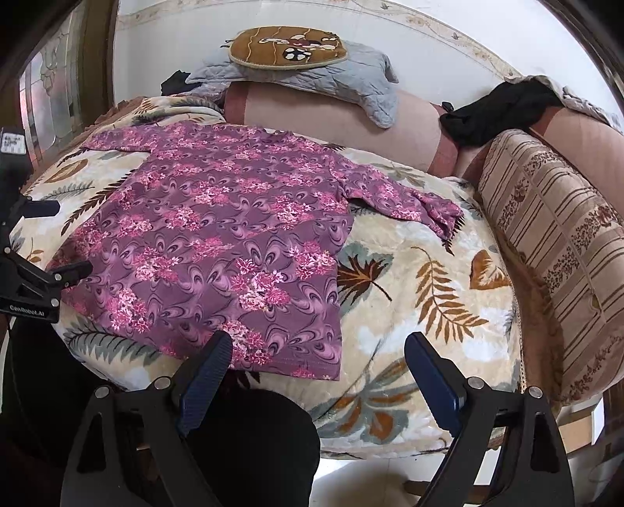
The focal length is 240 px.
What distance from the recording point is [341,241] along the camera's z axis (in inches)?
12.71

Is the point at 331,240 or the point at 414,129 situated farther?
the point at 414,129

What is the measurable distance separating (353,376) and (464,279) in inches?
10.45

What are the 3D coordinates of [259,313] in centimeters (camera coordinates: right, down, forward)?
(-5.8, 4.9, 24.3)

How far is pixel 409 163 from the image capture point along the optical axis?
2.158 feet

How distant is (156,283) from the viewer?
22.2 cm

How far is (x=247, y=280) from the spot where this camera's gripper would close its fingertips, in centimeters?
14.9

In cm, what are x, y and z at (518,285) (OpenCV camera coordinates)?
(42.8, 4.2, 37.1)

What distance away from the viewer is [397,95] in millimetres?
535

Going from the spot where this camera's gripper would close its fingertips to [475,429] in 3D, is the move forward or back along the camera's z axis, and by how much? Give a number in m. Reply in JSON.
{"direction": "back", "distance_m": 0.082}

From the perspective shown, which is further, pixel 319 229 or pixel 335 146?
pixel 335 146

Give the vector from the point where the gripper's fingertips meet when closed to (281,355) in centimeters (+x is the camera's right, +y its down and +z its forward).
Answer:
(-3.5, 5.4, 10.0)

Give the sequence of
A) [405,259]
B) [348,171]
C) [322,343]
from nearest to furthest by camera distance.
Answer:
[322,343], [405,259], [348,171]

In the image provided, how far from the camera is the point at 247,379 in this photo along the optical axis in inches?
8.81

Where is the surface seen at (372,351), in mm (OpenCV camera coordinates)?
(65, 98, 258)

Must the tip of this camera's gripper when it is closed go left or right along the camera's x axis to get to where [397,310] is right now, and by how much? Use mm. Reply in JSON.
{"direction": "right", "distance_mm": 104}

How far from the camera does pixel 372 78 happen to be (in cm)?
48.4

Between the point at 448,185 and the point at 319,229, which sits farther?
the point at 448,185

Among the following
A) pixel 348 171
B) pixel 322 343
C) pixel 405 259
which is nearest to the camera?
pixel 322 343

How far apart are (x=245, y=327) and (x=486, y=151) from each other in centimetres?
85.0

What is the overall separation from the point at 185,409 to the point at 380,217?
40.9 centimetres

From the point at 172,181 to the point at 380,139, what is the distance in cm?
56.9

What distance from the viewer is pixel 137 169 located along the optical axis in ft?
1.074

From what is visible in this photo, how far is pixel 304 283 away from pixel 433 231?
295 millimetres

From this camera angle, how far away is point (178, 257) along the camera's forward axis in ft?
0.829

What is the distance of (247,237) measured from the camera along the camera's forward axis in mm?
295

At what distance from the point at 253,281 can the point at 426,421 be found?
260mm
